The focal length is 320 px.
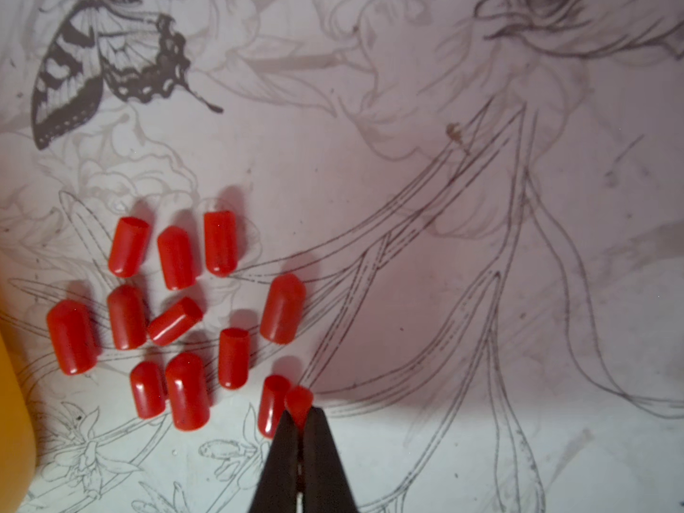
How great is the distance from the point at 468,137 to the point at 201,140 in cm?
7.6

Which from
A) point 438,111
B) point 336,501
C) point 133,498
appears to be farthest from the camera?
point 133,498

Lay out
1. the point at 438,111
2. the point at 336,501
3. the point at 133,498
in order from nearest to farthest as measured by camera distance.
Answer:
the point at 336,501 → the point at 438,111 → the point at 133,498

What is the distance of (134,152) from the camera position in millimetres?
93

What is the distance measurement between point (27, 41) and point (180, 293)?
8.8 cm

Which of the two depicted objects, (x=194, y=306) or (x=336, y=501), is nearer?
(x=336, y=501)

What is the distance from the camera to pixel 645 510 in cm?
11.0

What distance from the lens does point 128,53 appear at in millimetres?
87

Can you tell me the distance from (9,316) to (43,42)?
9.4 cm

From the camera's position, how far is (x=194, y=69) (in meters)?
0.087

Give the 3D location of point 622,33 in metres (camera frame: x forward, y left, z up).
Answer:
(0.082, -0.065, 0.049)

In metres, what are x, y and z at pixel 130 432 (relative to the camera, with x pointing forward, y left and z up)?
(0.117, 0.082, -0.064)

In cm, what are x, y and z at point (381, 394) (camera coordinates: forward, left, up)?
(10.7, -1.2, -4.1)

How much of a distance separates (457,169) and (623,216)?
0.042m

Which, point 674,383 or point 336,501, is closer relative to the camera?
point 336,501

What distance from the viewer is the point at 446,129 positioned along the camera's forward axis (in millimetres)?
88

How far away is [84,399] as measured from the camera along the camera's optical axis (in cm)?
11.5

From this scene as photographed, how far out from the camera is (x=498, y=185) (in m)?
0.091

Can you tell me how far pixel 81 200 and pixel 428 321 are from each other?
11.8 cm

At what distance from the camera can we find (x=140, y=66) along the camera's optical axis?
87 mm

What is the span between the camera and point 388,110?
8.8cm

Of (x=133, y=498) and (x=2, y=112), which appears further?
(x=133, y=498)

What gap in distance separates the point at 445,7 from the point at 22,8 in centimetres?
12.5
